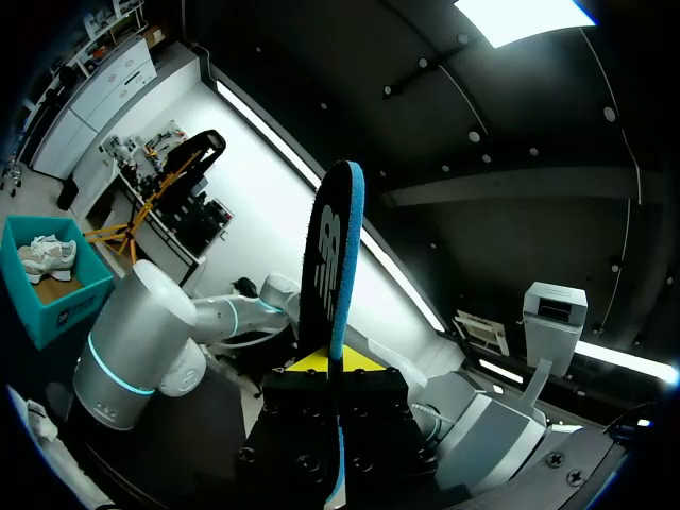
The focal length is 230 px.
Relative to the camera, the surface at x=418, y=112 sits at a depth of 1858 millimetres.
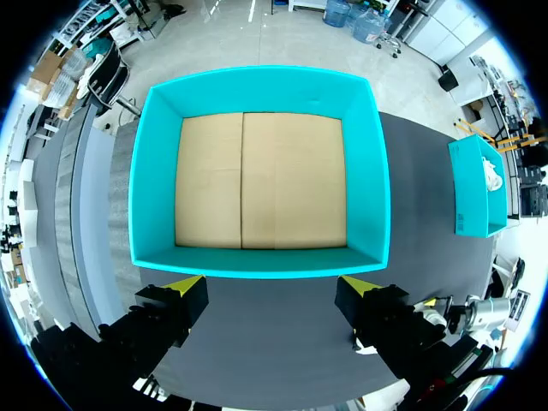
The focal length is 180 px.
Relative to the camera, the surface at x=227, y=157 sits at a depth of 341 millimetres.
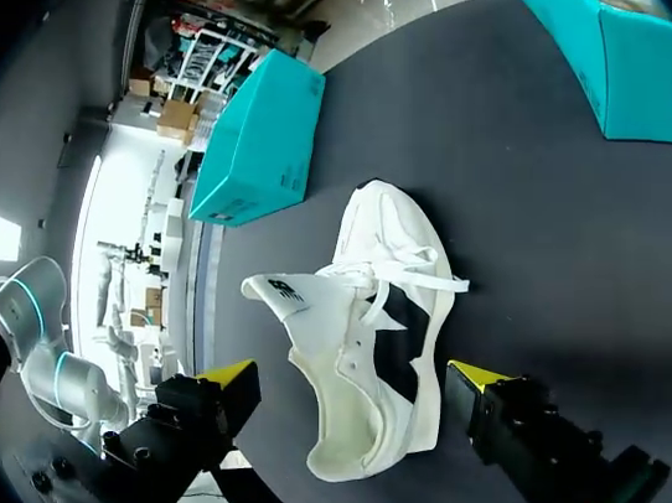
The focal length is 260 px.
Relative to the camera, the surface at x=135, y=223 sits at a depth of 3070 millimetres.
